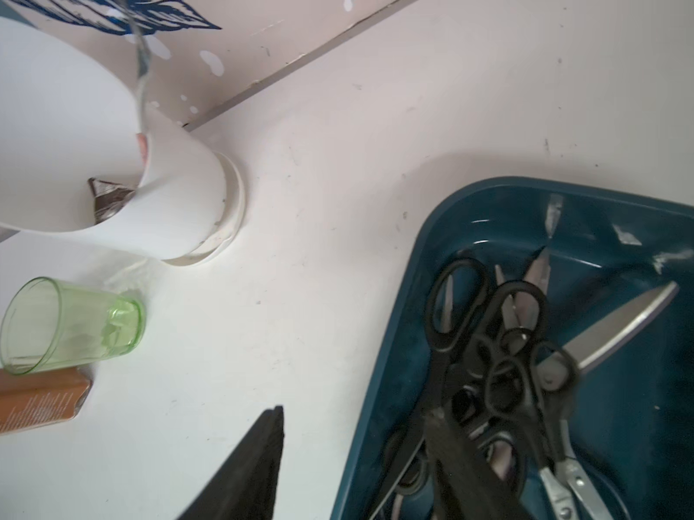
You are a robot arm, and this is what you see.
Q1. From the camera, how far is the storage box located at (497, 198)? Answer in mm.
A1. The storage box located at (497, 198) sits about 177 mm away.

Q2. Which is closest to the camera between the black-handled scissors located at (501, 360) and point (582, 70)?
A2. The black-handled scissors located at (501, 360), by the look of it.

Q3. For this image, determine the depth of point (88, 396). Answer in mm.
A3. Somewhere near 296 mm.

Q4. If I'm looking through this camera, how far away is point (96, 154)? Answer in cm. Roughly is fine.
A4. 24 cm.

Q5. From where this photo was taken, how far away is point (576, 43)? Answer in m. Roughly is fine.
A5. Roughly 0.23 m from the viewpoint.

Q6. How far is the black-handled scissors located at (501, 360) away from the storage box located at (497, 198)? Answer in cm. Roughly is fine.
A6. I get 9 cm.

